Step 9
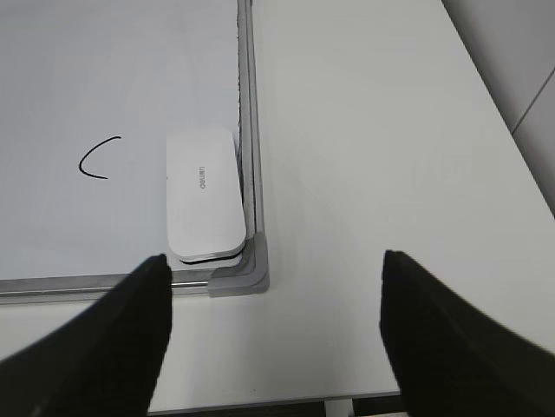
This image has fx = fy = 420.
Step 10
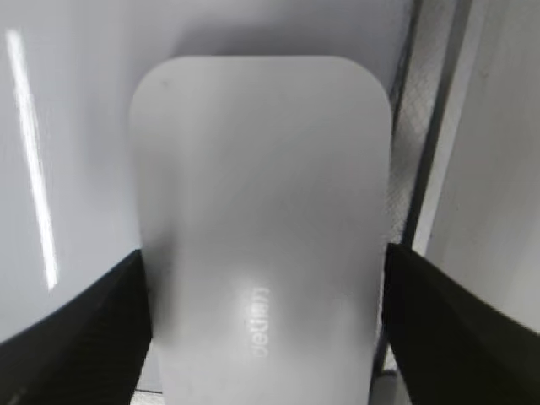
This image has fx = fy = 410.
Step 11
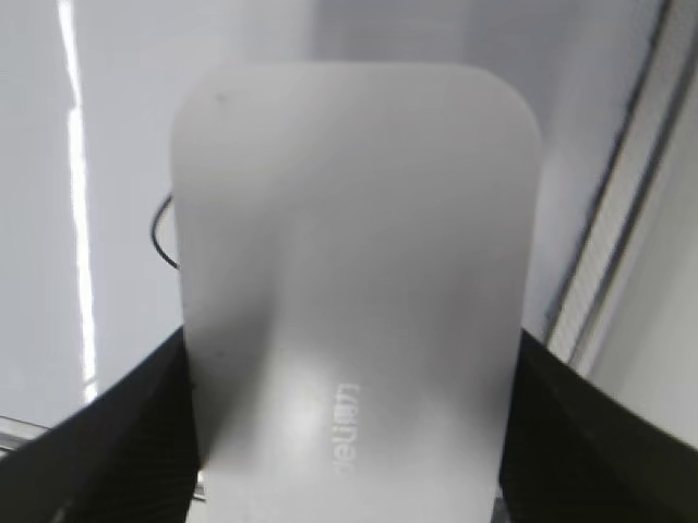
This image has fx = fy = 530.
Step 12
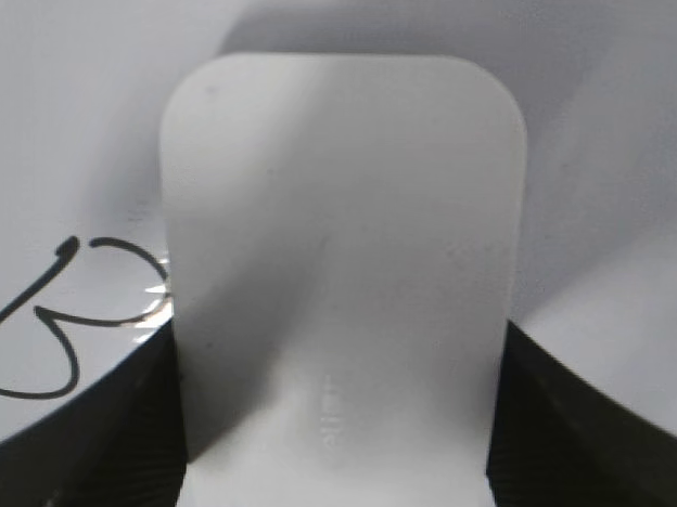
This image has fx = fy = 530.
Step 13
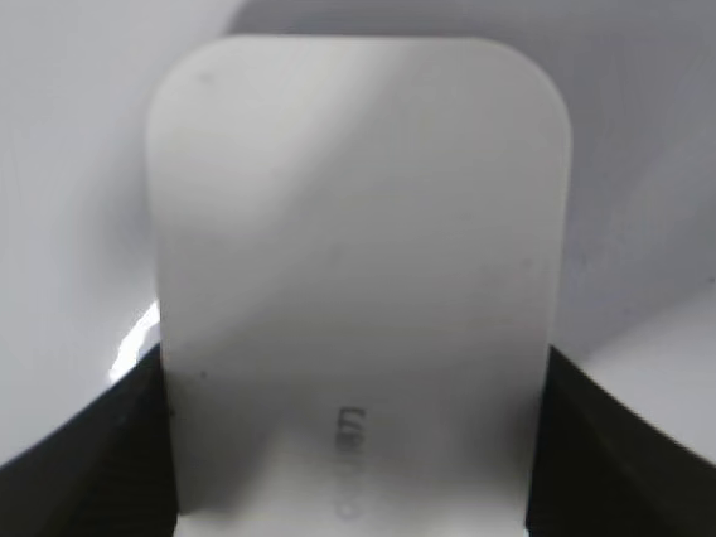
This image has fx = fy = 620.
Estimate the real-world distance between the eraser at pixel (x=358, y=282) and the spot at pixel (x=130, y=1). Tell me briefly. Straight line: 8.9 centimeters.
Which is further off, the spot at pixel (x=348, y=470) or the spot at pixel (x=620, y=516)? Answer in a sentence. The spot at pixel (x=348, y=470) is farther.
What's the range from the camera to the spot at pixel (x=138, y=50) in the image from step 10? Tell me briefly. 13.7 centimeters from the camera.
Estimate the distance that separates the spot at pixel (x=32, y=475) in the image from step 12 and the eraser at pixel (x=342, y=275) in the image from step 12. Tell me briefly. Estimated: 5.2 centimeters.
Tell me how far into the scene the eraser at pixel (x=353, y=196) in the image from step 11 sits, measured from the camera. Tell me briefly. 9.0 centimeters, roughly.
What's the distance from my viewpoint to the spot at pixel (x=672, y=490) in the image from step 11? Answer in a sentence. The camera is 6.0 centimeters from the spot at pixel (x=672, y=490) in the image from step 11.
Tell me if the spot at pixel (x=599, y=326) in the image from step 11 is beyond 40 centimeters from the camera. no
